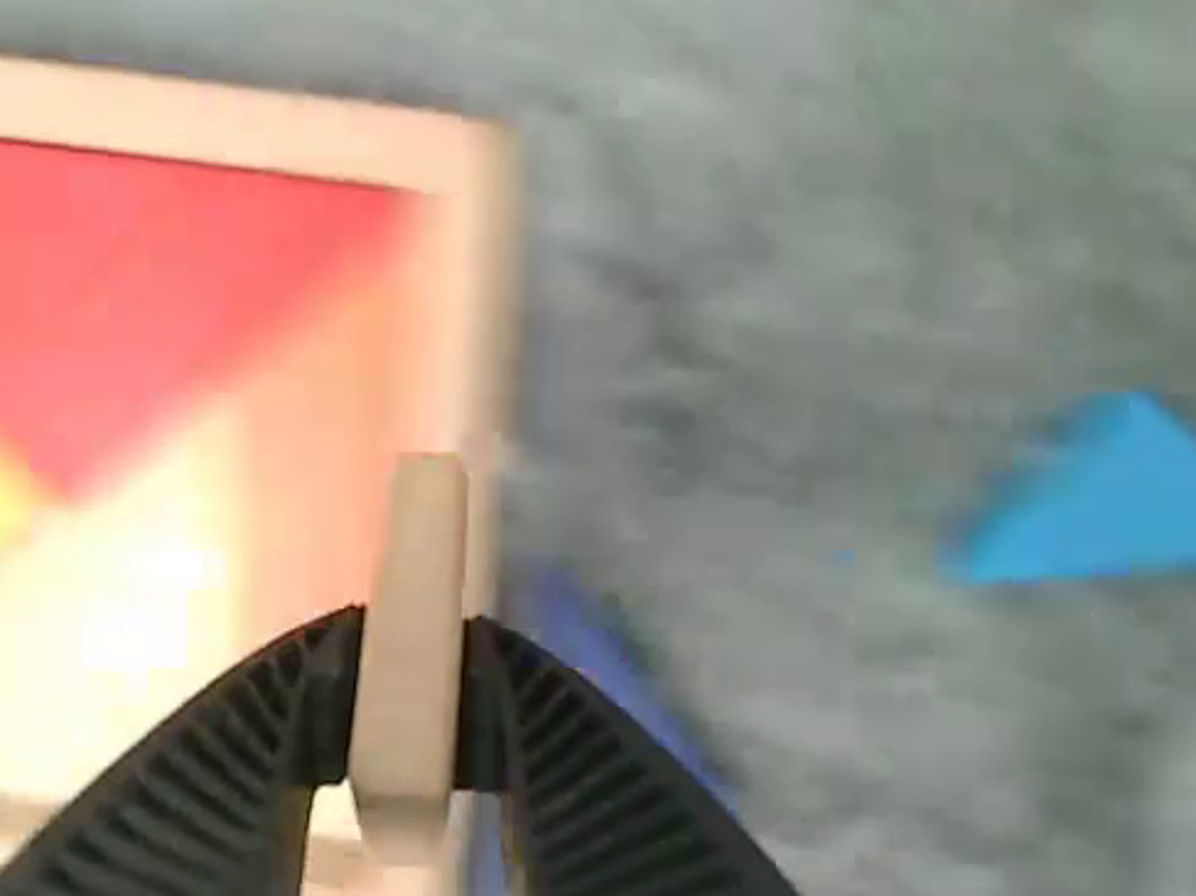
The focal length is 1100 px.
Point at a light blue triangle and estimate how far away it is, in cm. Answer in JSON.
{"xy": [1113, 499], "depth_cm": 15.1}
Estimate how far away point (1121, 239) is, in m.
0.15
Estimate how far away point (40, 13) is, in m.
0.15
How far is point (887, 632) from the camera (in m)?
0.16
